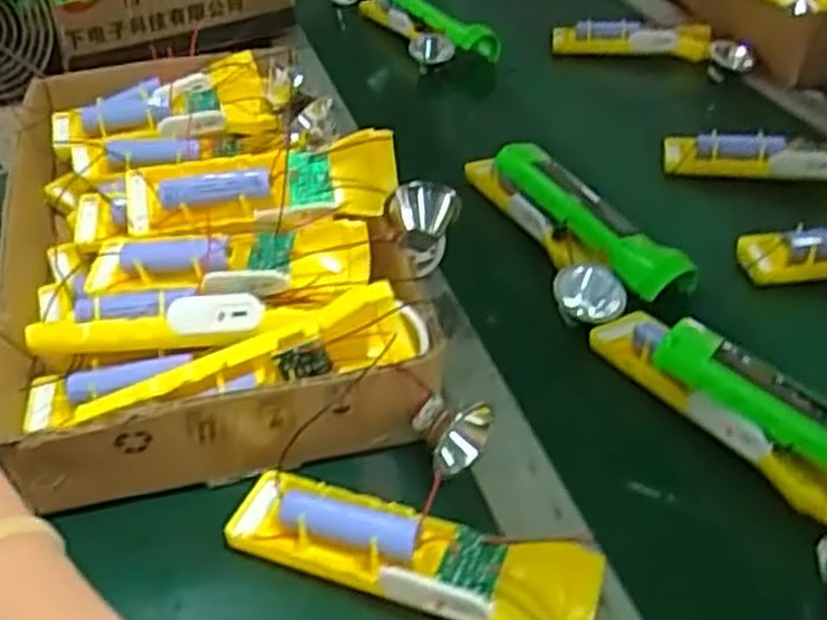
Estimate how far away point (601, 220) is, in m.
0.580
